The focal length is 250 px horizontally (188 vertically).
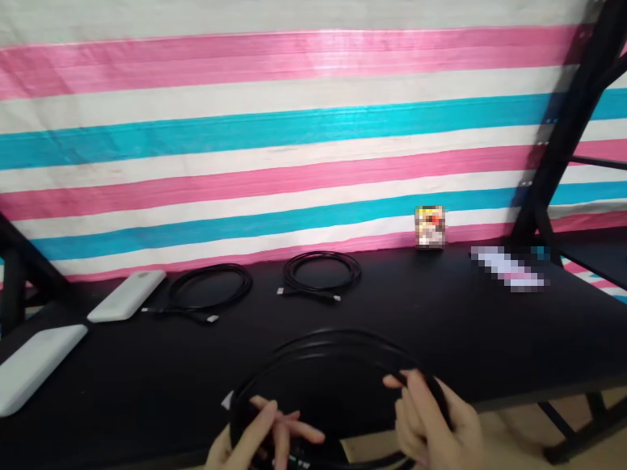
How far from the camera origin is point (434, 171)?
53.0 centimetres

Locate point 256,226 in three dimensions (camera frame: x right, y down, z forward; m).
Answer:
(-0.127, -0.028, 0.600)

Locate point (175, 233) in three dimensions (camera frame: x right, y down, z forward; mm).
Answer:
(-295, -7, 587)

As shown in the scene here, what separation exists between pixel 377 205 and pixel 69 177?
23.61 inches

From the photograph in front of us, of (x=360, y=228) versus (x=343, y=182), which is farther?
(x=360, y=228)

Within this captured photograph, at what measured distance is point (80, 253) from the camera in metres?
0.612

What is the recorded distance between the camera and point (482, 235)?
24.29 inches

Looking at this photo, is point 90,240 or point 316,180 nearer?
point 316,180

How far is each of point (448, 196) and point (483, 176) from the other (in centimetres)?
9.5

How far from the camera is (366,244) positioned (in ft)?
2.103

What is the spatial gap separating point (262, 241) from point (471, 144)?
551mm

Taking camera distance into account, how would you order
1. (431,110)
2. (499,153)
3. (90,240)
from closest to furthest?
(431,110) < (499,153) < (90,240)

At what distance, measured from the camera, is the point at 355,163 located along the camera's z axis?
50.0cm

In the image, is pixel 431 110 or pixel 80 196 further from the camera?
pixel 80 196

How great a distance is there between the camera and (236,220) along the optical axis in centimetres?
57.9

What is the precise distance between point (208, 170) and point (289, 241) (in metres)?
0.274

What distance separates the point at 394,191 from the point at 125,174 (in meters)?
0.538

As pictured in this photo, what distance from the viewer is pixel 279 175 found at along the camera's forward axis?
0.505 m

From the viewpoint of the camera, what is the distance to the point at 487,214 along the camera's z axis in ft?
1.932

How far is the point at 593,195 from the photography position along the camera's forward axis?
21.69 inches

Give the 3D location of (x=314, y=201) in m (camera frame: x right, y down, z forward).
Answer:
(0.006, -0.099, 0.563)

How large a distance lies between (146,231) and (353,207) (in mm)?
453

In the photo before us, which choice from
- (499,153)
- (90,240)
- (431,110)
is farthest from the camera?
(90,240)
